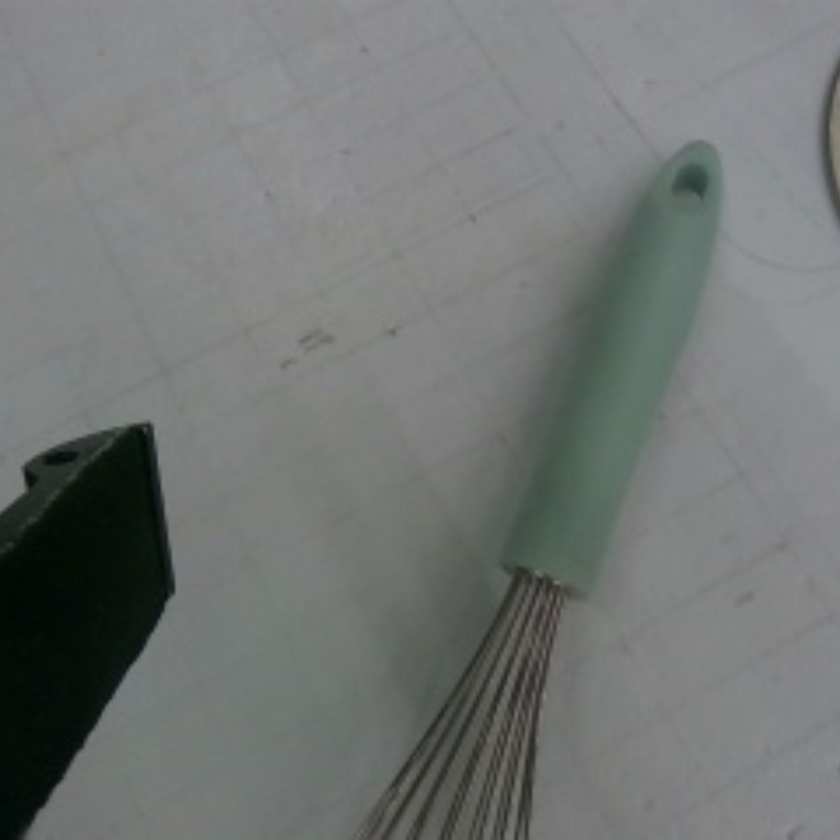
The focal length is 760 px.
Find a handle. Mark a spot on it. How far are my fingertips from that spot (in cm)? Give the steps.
Where the fingertips would meet: at (503, 463), depth ≈ 11.2 cm
Handle: at (659, 274), depth ≈ 18.5 cm
Forward = object depth − fingertip depth = 18.5 − 11.2 = 7.3 cm
Right of the fingertips ≈ 4.4 cm
Down from the fingertips ≈ -4.2 cm
Total distance = √(forward² + right² + down²) = √(7.3² + 4.4² + (-4.2)²) = 9.5 cm
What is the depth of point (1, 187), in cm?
22.1
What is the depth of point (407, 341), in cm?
20.1
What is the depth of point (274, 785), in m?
0.173
